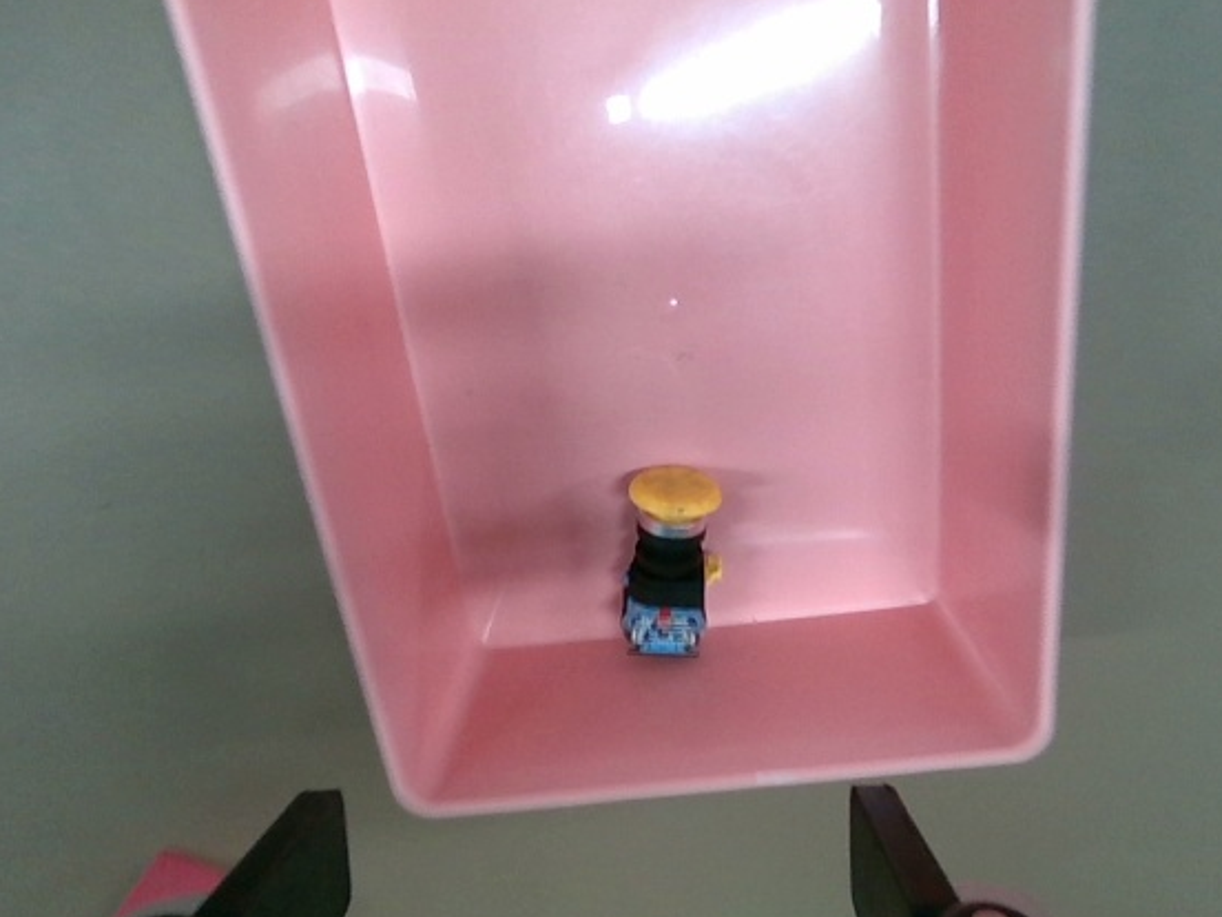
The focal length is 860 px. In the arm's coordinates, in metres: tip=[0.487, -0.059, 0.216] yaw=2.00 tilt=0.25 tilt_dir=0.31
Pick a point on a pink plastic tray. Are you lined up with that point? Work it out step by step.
Pink plastic tray: at (585, 220)
Where the gripper would land: (640, 444)
Offset right in the image ≈ -0.020 m
Offset up in the image ≈ 0.093 m
Image right, in the arm's axes = (cos(yaw), sin(yaw)) = (cos(2.00), sin(2.00)) = (-0.416, 0.909)
Image up, in the arm's axes = (-sin(yaw), cos(yaw)) = (-0.909, -0.416)
Move = offset right × image right + offset up × image up = -0.020 × (-0.416, 0.909) + 0.093 × (-0.909, -0.416) = (-0.076, -0.057) m
New position = tip + move = (0.487, -0.059) + (-0.076, -0.057) = (0.411, -0.116) m
Distance to move = √((-0.076)² + (-0.057)²) = 0.095 m
Lined up (within 0.02 m)? 0.095 ≥ 0.02, so no
